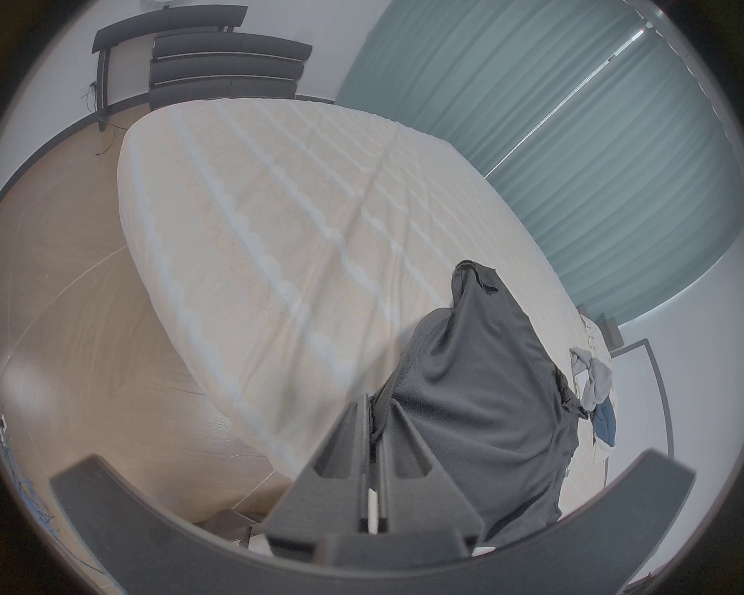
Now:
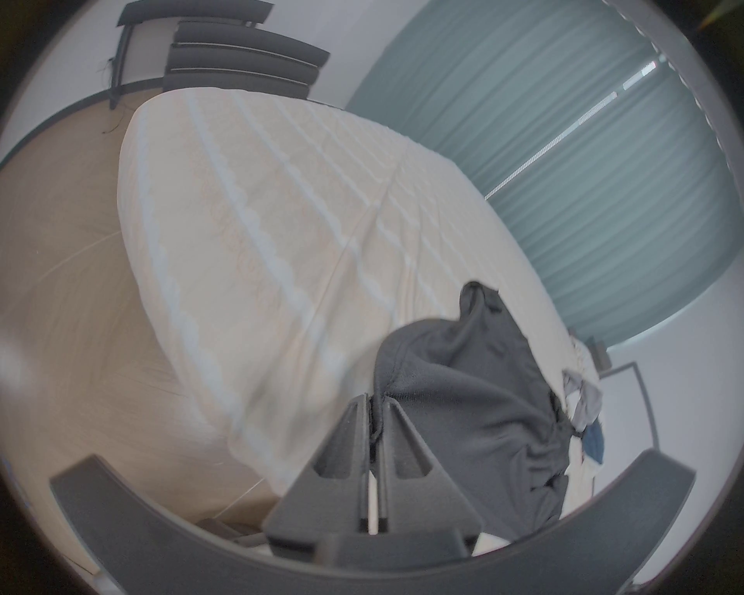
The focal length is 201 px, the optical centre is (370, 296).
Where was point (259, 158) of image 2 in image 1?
[244, 164]
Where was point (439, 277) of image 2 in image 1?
[429, 260]
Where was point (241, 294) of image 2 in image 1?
[235, 290]
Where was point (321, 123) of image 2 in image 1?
[304, 120]
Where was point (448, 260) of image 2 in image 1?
[439, 242]
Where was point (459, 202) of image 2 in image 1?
[454, 183]
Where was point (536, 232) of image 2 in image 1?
[539, 208]
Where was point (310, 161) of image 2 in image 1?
[294, 160]
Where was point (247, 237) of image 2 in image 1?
[237, 239]
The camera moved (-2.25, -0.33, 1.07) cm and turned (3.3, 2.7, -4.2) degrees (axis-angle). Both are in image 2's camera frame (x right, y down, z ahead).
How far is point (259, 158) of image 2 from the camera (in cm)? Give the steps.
Same point in image 1: (244, 164)
Lens distortion: too large to triangulate
Estimated depth ≈ 17.6 cm
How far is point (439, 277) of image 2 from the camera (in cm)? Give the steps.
Same point in image 1: (429, 260)
Lens distortion: small
With the camera's turn undone = (429, 260) rotated by (-3.3, -2.7, 4.2) degrees = (420, 276)
Shift in x = 420 − 439 = -19 px
Pixels from centre = 420 − 370 = 50 px
Depth = (focal length × move right − pixels from centre × move ahead) ÷ shift = (201 × (-2.25) − 50 × 1.07) ÷ (-19) = (-452.25 − 53.5) ÷ (-19) = -505.75 ÷ (-19) = 26.6 cm
